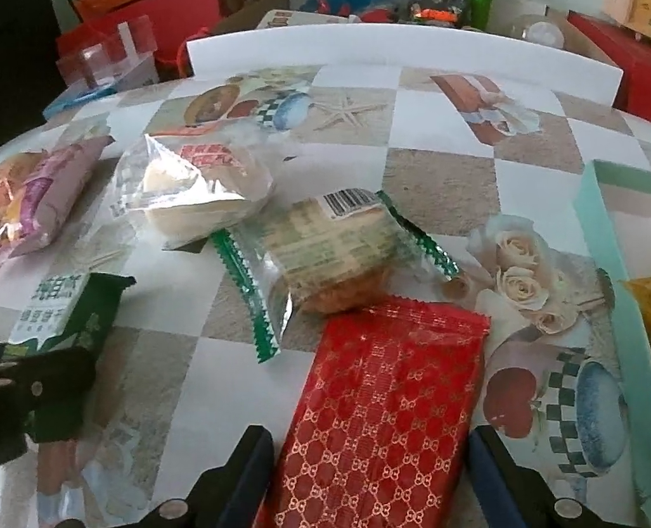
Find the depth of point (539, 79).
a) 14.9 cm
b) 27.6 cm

b) 27.6 cm

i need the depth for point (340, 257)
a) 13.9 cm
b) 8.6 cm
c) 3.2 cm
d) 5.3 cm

a) 13.9 cm

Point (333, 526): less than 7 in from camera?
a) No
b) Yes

b) Yes

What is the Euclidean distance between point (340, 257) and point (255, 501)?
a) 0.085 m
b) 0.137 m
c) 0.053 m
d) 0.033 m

a) 0.085 m

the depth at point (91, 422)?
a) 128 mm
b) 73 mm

a) 128 mm

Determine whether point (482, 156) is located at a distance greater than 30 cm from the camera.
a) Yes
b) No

b) No

